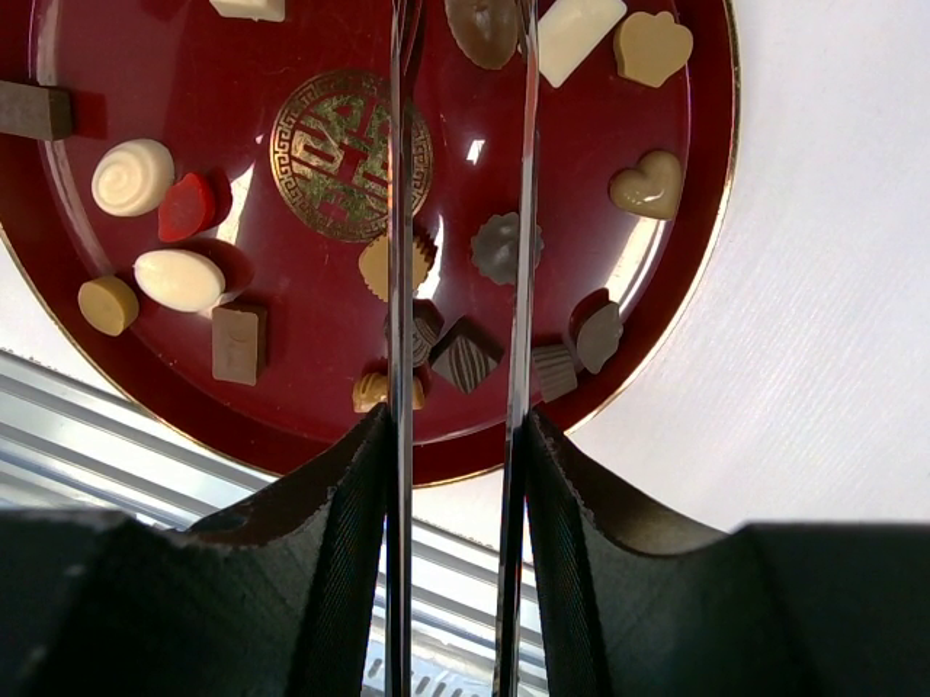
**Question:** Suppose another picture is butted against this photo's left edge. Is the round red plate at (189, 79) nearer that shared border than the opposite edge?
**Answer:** Yes

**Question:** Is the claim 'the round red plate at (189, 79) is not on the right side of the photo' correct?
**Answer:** Yes

